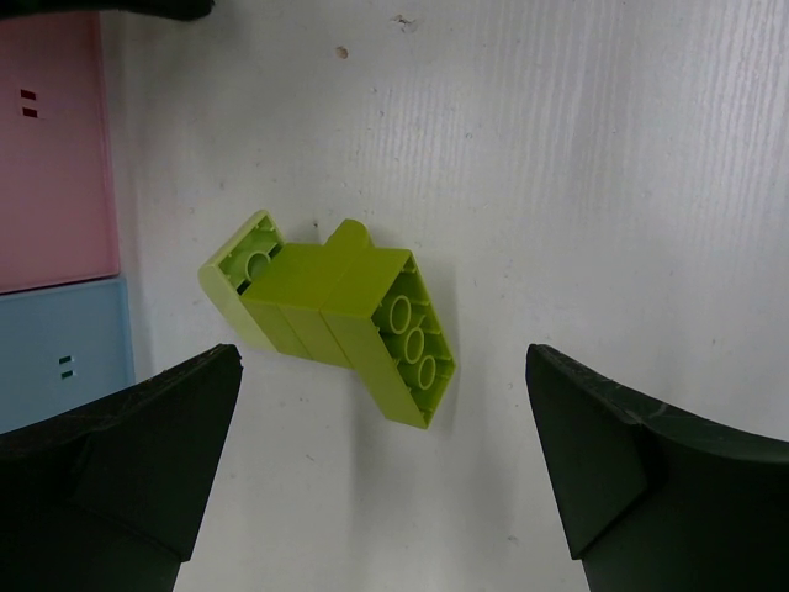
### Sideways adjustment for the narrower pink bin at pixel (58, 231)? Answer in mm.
140 left

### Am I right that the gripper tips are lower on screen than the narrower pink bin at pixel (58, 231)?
yes

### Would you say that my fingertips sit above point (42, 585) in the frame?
yes

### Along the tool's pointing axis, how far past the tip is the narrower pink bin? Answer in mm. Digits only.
72

